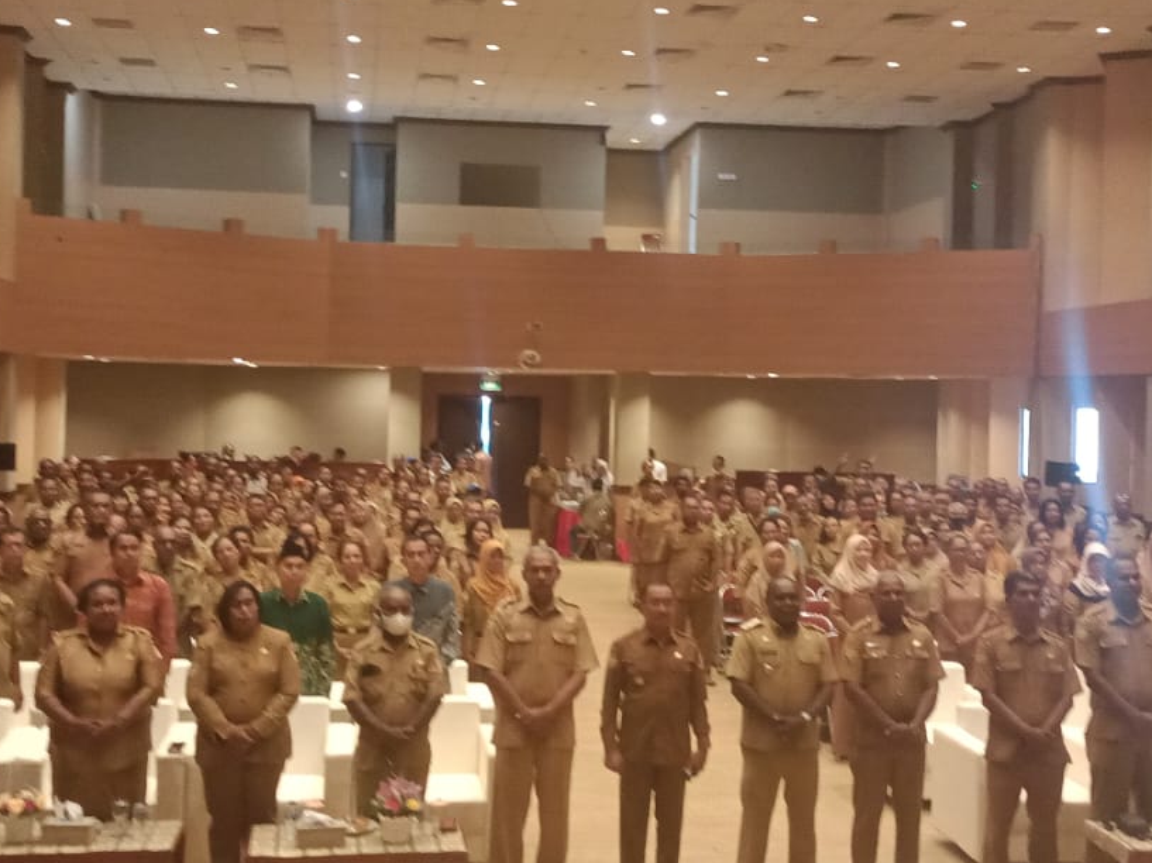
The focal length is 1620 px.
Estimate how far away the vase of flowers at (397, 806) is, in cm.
679.3
